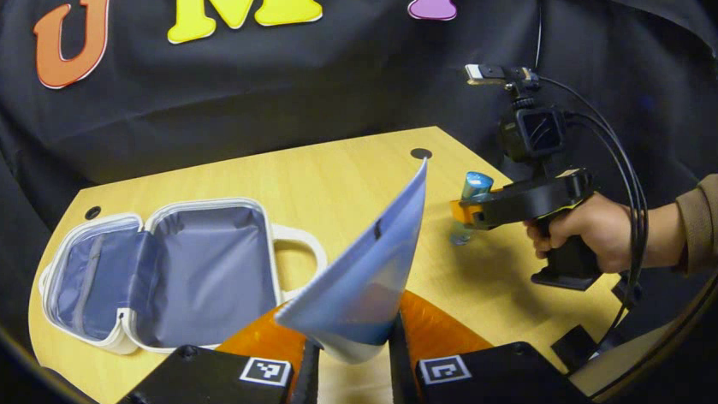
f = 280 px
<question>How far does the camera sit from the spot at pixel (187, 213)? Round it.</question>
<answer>About 0.38 meters.</answer>
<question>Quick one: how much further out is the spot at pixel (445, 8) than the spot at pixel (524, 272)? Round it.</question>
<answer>The spot at pixel (445, 8) is farther by 0.13 meters.</answer>
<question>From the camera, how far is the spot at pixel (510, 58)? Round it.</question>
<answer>Estimated at 0.61 meters.</answer>
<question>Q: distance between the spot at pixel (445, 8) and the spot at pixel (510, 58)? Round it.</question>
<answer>About 0.28 meters, straight-line.</answer>
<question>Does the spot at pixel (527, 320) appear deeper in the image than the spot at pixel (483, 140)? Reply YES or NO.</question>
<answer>NO</answer>
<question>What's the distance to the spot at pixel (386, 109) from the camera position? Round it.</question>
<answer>Roughly 0.63 meters.</answer>
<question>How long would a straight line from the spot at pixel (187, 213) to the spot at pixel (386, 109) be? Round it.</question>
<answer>About 0.52 meters, straight-line.</answer>
